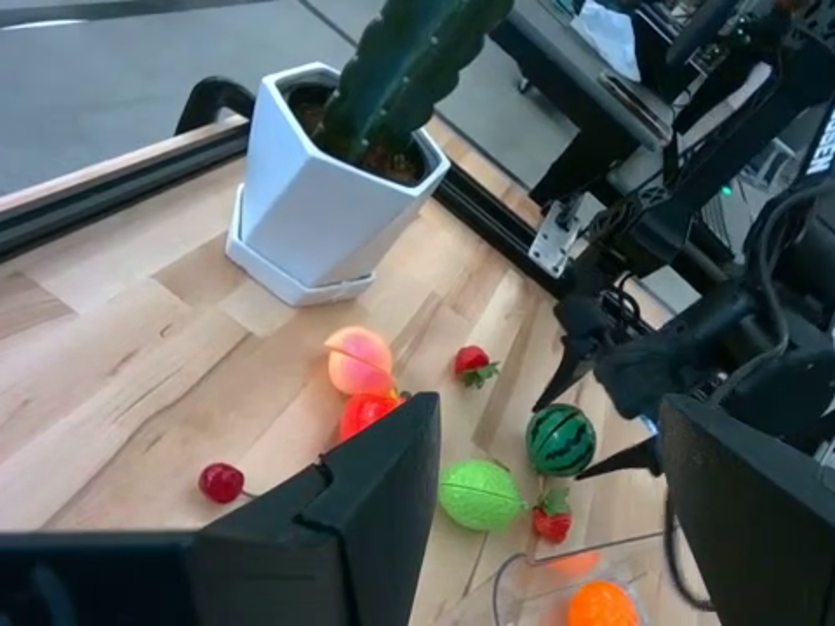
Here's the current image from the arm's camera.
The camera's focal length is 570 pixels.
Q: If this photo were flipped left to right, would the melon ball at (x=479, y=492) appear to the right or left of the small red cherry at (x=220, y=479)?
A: left
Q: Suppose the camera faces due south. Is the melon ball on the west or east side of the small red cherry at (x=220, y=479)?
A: west
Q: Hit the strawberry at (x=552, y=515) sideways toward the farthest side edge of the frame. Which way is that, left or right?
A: left
